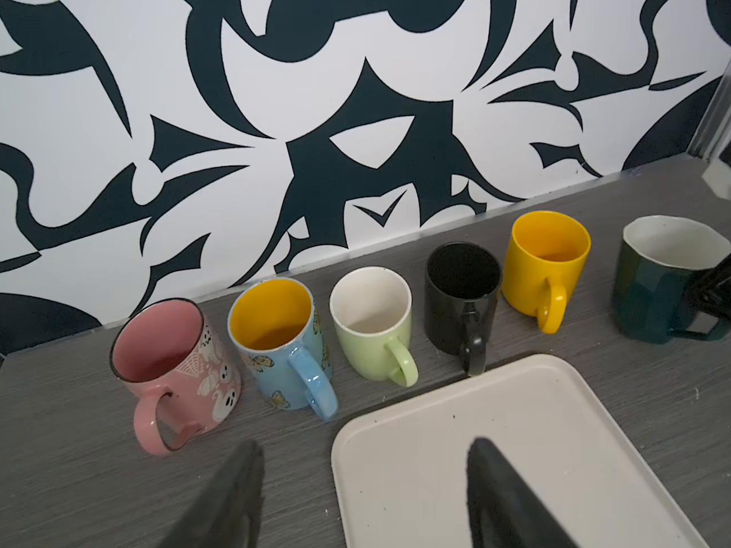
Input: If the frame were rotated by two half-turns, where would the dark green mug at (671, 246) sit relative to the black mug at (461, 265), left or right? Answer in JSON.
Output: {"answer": "right"}
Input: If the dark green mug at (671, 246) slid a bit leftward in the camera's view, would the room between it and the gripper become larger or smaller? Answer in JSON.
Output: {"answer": "smaller"}
